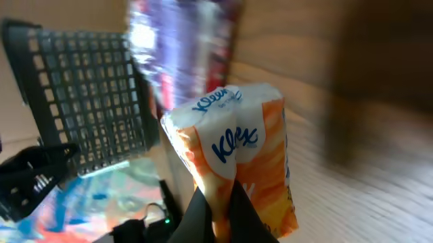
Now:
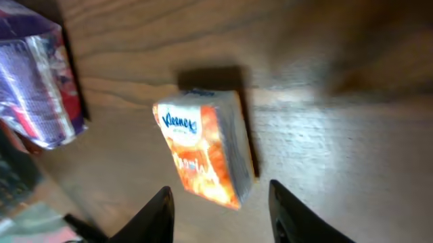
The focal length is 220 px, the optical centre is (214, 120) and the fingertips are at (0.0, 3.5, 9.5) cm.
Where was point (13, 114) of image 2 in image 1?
[161, 81]
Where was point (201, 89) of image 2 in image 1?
out of view
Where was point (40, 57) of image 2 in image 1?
[206, 28]
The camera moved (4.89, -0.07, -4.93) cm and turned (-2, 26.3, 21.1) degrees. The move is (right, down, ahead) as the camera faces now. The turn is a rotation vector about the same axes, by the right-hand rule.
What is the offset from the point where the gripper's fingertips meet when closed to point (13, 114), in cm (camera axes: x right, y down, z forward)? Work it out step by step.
Match in image 1: (161, 81)
Lens distortion: small
With the camera's turn undone = (161, 81) rotated by (2, -26.3, -21.1) degrees = (15, 111)
Parallax in y = 111 − 114 = -3 px, too small to triangulate
Depth ≈ 19.7 cm
Right of the camera ≈ -18.2 cm
Down from the camera ≈ -0.6 cm
Offset = (right, down, depth) − fingertips = (-18.2, -0.6, 19.7) − (0.0, 3.5, 9.5) = (-18.2, -4.1, 10.2) cm
If I closed now, would that point be between the fingertips? no
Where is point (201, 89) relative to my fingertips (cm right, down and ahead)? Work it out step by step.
Match in image 1: out of view, so can't triangulate
Depth ≈ 14.3 cm
Right of the camera = (x − centre x) × depth / focal length = (201 − 214) × 14.3 / 220 = -0.8 cm
Down from the camera = (y − centre y) × depth / focal length = (89 − 120) × 14.3 / 220 = -2.0 cm
Offset = (right, down, depth) − fingertips = (-0.8, -2.0, 14.3) − (0.0, 3.5, 9.5) = (-0.8, -5.5, 4.8) cm
If I closed now, would that point be between the fingertips? no
